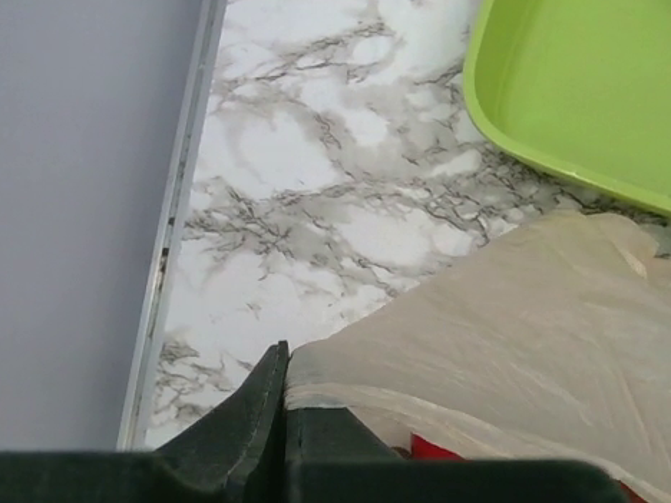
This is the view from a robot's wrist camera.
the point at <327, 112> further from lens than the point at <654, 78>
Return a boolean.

true

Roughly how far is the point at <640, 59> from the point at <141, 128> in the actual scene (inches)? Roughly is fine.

17 in

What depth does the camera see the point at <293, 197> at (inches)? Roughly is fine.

20 in

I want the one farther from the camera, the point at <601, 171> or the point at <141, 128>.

the point at <141, 128>

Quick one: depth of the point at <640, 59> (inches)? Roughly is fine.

17 in

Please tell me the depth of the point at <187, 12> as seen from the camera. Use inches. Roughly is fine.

24 in

